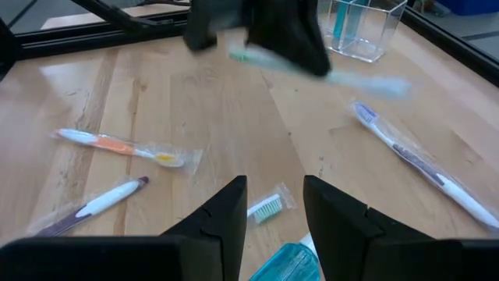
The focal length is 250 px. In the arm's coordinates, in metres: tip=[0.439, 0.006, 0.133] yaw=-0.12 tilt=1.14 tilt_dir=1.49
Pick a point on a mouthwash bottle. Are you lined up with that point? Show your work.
Mouthwash bottle: at (284, 265)
Where the gripper would land if it went straight down: (278, 272)
Offset right in the image ≈ 0.005 m
Offset up in the image ≈ 0.005 m
Image right, in the arm's axes = (cos(yaw), sin(yaw)) = (cos(-0.12), sin(-0.12)) = (0.993, -0.120)
Image up, in the arm's axes = (-sin(yaw), cos(yaw)) = (0.120, 0.993)
Move = offset right × image right + offset up × image up = 0.005 × (0.993, -0.120) + 0.005 × (0.120, 0.993) = (0.006, 0.004) m
Target = tip + move = (0.439, 0.006) + (0.006, 0.004) = (0.445, 0.010) m
Distance to move = √(0.006² + 0.004²) = 0.007 m
Lined up (within 0.02 m)? 0.007 < 0.02, so yes
